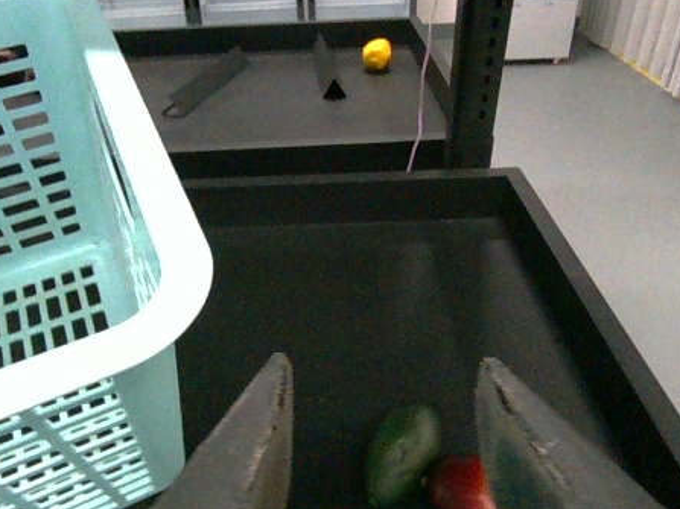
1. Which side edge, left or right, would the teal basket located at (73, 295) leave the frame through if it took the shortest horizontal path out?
left
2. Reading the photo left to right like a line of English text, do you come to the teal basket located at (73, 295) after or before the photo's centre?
before
